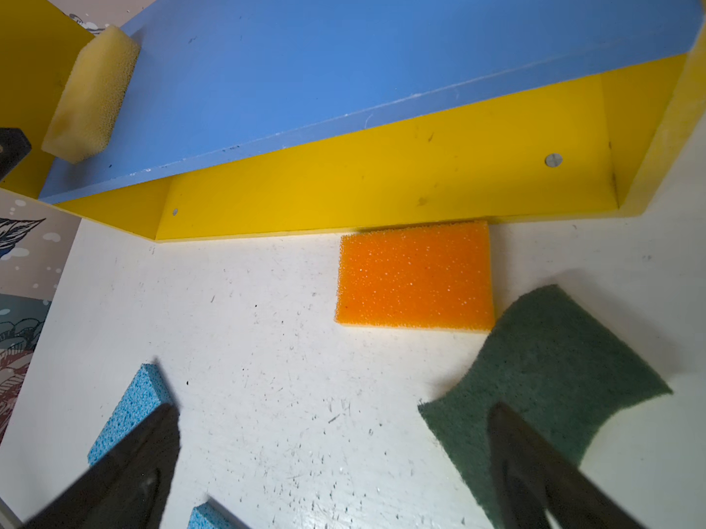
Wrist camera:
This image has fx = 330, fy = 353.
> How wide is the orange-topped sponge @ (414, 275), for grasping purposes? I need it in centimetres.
6.9
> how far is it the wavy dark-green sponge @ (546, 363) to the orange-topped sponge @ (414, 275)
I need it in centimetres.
9.1
